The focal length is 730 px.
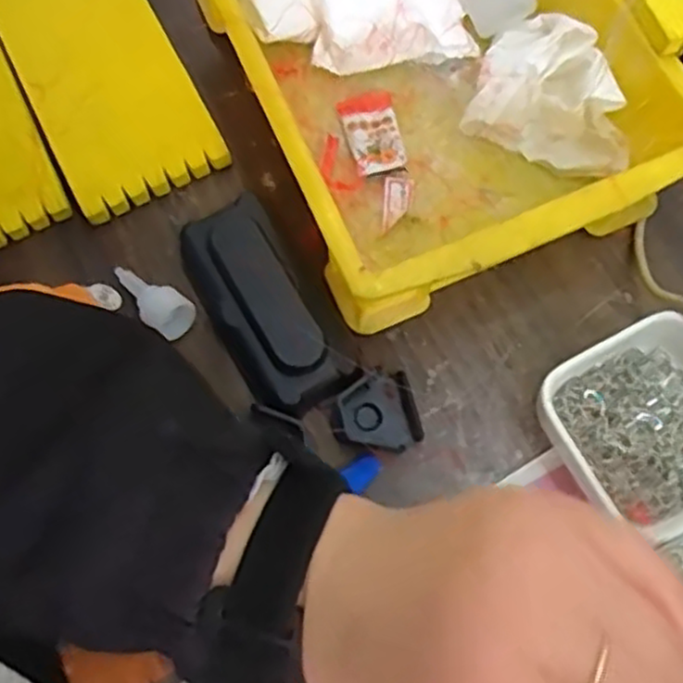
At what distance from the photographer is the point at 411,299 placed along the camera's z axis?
35.4 centimetres

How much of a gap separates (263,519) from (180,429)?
0.042 m

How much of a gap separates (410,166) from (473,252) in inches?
4.12

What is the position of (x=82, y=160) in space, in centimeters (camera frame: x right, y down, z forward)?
(-12.7, -9.0, 35.5)

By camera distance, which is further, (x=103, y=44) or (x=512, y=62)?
(x=103, y=44)

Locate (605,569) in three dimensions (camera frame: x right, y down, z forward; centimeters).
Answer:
(6.9, 5.9, 19.9)

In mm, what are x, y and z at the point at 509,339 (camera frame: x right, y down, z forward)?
(82, -2, 361)

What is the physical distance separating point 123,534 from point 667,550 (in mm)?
214

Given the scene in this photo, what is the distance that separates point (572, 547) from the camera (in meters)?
0.200

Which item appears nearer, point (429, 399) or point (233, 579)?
point (233, 579)

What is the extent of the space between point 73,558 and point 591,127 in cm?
29.3

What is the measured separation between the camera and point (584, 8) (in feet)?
1.145

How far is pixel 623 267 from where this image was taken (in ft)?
1.235

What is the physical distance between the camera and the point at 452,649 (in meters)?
0.180

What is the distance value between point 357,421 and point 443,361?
5.1 centimetres

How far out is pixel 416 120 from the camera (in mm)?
385

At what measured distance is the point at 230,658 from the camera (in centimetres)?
24.2

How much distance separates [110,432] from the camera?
0.819 ft

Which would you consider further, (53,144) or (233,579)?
(53,144)

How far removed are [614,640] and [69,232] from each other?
0.306m

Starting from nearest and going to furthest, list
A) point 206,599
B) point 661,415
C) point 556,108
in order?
point 206,599 → point 661,415 → point 556,108

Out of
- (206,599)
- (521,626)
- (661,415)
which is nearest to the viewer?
(521,626)

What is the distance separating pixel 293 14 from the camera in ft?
1.255
